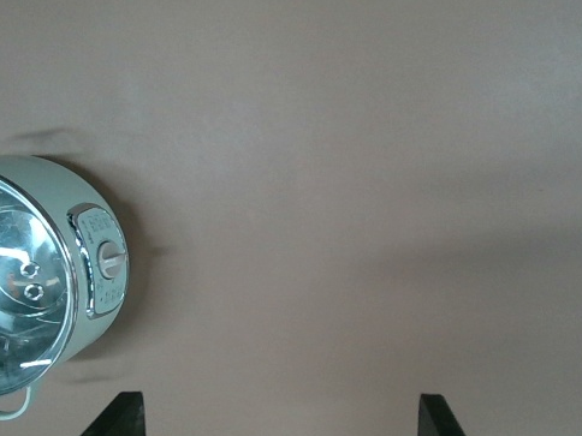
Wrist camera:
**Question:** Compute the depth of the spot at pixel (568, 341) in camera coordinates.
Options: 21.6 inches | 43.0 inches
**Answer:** 21.6 inches

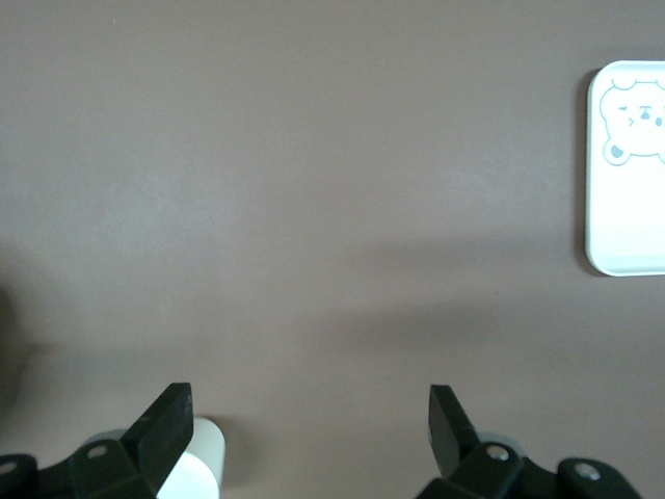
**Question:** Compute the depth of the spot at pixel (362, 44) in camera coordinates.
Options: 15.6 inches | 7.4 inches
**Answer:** 15.6 inches

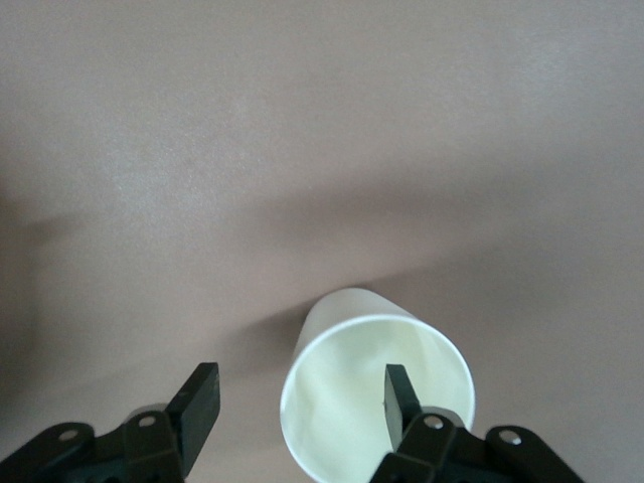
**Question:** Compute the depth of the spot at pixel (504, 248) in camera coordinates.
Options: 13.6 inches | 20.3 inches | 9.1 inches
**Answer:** 9.1 inches

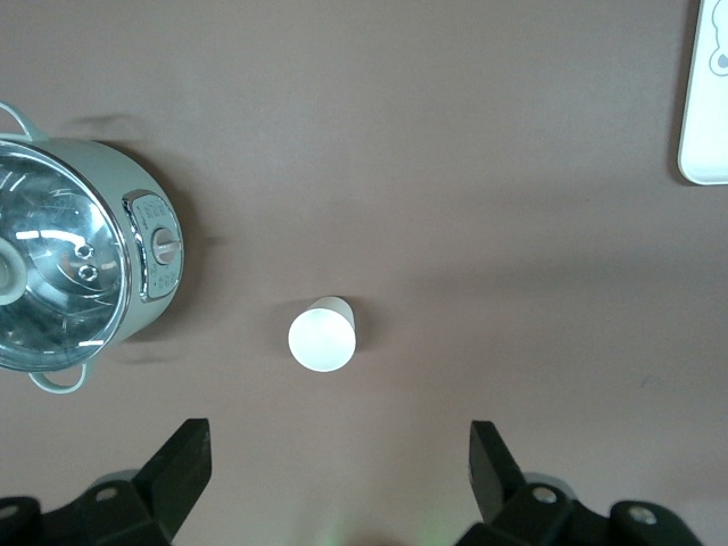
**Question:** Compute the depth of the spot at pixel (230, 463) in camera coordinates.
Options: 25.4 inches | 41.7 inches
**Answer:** 25.4 inches

